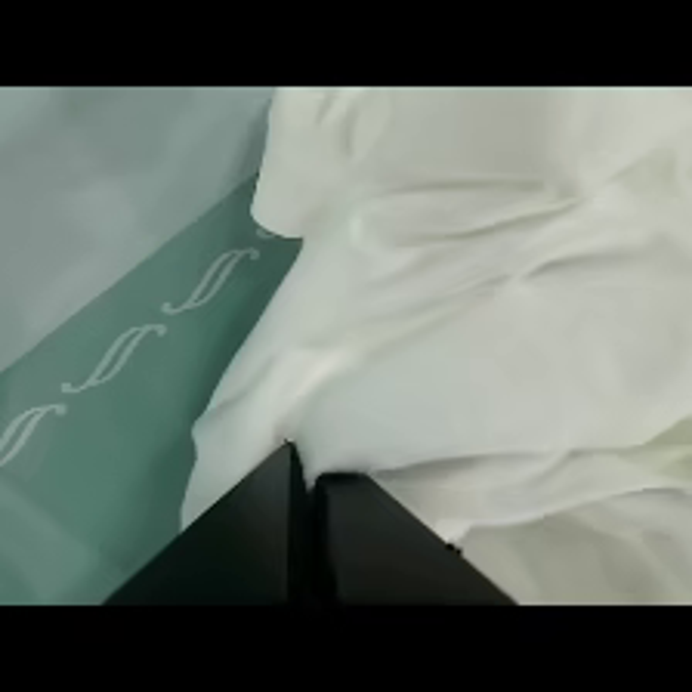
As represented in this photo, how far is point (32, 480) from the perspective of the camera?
21.4 cm

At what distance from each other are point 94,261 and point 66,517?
83mm

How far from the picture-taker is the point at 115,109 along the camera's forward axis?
179 mm

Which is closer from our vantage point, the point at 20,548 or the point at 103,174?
the point at 103,174

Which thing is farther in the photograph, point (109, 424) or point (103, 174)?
point (109, 424)

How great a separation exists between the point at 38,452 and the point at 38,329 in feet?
0.13

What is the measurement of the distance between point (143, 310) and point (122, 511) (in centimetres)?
7.0

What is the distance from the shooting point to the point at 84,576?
0.24 m

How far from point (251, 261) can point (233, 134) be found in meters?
0.04

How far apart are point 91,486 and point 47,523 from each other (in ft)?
0.05

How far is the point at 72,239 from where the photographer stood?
0.617 ft

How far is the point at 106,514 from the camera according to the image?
23.5cm

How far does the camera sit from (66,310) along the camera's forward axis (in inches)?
7.71

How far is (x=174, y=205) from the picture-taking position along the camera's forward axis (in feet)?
0.65

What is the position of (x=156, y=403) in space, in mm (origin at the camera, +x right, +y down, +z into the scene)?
(-50, 14, 226)

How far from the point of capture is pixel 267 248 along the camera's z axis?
22.1 cm

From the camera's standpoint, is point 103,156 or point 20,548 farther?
point 20,548

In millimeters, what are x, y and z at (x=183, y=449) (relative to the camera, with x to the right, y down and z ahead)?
(-45, 30, 240)

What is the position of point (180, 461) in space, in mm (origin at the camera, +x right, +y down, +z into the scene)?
(-46, 34, 242)

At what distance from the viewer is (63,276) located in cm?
19.1
